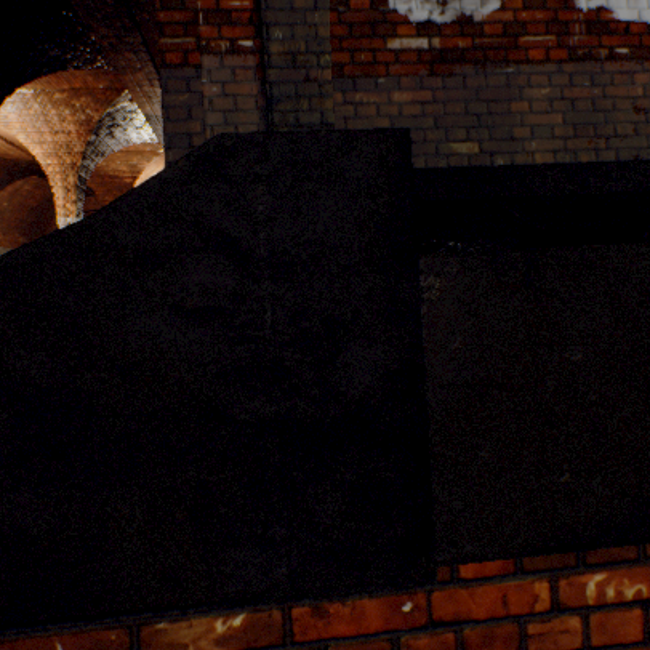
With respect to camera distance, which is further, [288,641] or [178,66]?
[178,66]

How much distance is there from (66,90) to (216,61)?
32.0ft

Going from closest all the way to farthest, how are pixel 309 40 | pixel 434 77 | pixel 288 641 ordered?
pixel 288 641 < pixel 309 40 < pixel 434 77

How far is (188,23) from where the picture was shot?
3246 mm

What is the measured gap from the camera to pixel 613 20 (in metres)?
3.60

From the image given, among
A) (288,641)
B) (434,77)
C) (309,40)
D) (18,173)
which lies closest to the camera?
(288,641)

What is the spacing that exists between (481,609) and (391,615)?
216mm

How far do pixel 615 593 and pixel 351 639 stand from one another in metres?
0.65

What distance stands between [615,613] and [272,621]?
83 cm

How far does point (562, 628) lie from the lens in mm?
1323

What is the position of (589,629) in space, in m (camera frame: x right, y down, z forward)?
(0.63, 0.72, 1.33)

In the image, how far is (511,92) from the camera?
11.6 feet

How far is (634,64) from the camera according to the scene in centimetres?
364

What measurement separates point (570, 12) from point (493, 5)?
57cm

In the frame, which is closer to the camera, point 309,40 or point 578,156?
point 309,40

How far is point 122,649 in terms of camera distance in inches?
46.5

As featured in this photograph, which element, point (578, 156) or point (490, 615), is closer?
point (490, 615)

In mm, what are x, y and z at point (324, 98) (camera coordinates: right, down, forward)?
(-13, -1468, 3170)

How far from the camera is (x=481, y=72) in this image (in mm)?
3490

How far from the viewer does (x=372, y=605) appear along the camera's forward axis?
125 centimetres

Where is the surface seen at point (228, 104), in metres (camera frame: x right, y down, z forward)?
(-0.63, -1.44, 3.17)

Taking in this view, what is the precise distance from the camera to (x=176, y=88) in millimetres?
3268

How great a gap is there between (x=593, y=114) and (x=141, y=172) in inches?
622
